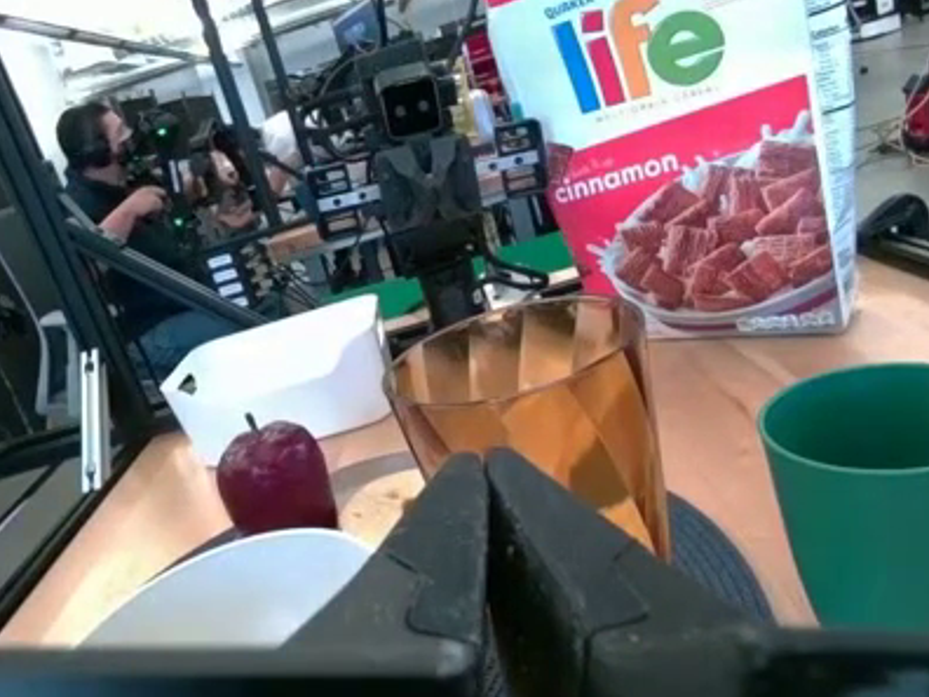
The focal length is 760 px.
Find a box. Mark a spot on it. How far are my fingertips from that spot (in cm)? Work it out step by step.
Where the fingertips would meet: at (471, 497), depth ≈ 10.9 cm
Box: at (672, 50), depth ≈ 52.4 cm
Forward = object depth − fingertip depth = 52.4 − 10.9 = 41.5 cm
Right of the fingertips ≈ 18.0 cm
Down from the fingertips ≈ -23.8 cm
Total distance = √(forward² + right² + down²) = √(41.5² + 18.0² + (-23.8)²) = 51.1 cm
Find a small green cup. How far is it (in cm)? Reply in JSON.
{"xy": [897, 437], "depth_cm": 28.8}
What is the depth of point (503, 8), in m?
0.547
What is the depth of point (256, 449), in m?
0.457
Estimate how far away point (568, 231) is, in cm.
63.0
